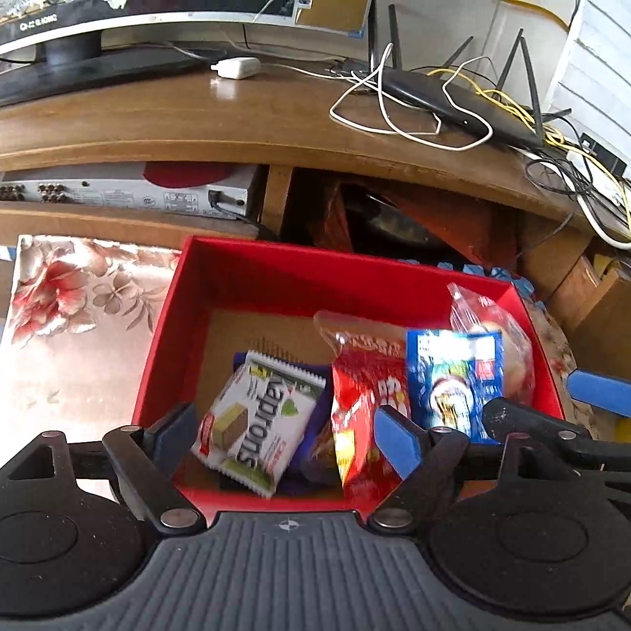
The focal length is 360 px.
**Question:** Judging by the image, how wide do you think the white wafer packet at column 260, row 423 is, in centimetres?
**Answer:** 6.0 centimetres

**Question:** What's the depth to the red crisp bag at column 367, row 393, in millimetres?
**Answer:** 205 millimetres

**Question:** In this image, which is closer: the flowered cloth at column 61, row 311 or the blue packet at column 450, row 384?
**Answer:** The blue packet

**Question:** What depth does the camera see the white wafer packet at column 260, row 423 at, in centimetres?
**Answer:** 21.6 centimetres

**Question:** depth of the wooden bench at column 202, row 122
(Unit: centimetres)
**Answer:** 26.3 centimetres

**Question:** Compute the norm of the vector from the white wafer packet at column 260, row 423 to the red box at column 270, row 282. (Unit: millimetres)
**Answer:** 117 millimetres

